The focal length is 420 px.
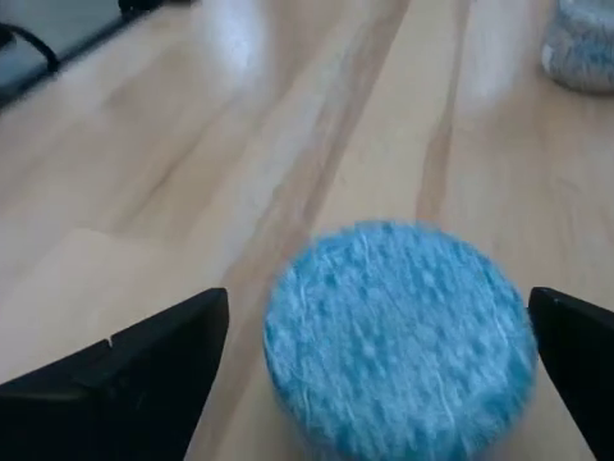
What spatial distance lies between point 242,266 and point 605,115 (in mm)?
208

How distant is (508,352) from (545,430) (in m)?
0.05

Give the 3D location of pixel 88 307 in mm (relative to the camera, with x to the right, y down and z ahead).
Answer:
(-74, 26, 145)

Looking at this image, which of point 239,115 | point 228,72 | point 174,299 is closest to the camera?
point 174,299

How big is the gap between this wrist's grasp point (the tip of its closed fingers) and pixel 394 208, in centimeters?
7.2

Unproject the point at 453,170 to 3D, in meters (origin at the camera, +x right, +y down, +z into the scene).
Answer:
(0.067, -0.027, 0.186)

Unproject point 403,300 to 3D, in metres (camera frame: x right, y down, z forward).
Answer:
(0.023, 0.016, 0.096)

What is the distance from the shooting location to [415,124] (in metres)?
0.21

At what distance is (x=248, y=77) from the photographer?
0.819ft

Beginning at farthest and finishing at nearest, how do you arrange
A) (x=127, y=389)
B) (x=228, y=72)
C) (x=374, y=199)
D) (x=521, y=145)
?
(x=228, y=72) → (x=521, y=145) → (x=374, y=199) → (x=127, y=389)

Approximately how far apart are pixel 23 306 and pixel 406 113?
188 mm

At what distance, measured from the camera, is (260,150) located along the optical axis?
0.20 meters

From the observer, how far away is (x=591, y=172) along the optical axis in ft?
0.60

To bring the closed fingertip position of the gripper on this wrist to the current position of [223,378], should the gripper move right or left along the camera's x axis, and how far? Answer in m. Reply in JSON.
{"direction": "left", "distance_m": 0.043}

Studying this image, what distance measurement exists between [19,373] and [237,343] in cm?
6.5

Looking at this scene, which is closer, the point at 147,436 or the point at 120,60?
the point at 147,436

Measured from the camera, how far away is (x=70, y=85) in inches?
9.78

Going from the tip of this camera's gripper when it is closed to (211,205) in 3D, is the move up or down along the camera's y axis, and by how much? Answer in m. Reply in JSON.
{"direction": "up", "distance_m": 0.030}

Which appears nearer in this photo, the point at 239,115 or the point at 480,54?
the point at 239,115

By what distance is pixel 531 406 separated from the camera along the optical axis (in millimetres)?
116

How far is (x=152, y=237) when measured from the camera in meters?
0.17

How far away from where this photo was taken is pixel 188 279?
0.497 feet

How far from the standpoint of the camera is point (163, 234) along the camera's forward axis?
16.7 cm

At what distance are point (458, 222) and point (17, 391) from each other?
0.486 feet

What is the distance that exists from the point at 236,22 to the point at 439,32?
145mm

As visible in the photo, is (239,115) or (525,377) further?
(239,115)

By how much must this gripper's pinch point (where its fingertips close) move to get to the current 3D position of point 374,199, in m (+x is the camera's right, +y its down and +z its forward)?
(0.011, -0.033, 0.068)
